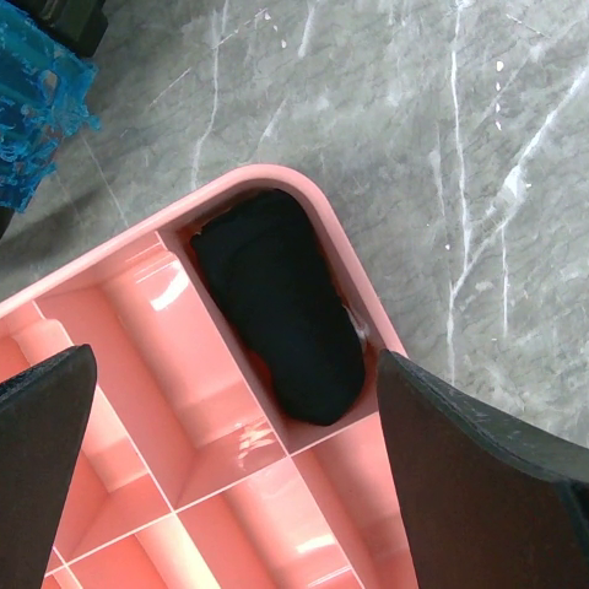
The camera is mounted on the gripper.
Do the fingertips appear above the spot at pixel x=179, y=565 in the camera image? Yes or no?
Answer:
Yes
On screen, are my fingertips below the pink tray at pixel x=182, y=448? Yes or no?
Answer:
No
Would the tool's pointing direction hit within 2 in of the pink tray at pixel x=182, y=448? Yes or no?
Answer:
No
